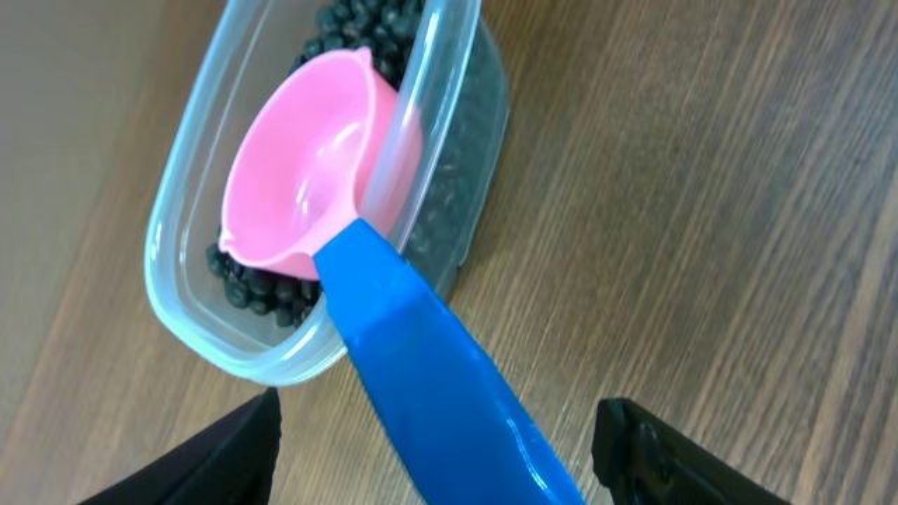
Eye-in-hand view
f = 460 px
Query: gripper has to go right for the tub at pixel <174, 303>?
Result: No
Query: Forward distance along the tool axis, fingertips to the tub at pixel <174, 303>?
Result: 6.6 cm
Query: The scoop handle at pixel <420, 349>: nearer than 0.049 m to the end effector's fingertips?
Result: Yes
